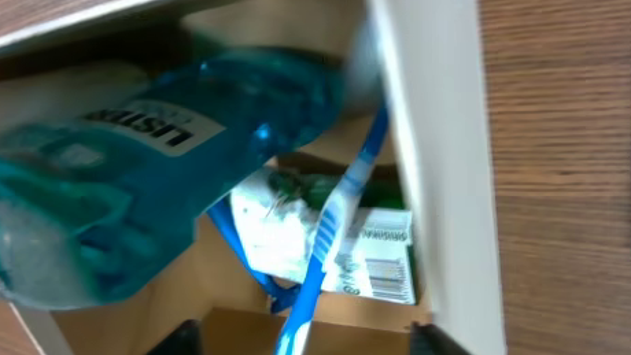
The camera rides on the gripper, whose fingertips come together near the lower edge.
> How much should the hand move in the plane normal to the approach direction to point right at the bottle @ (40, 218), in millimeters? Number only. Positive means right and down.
[-56, -27]
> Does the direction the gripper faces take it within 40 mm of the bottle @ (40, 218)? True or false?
false
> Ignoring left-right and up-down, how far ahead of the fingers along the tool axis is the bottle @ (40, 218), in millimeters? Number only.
5
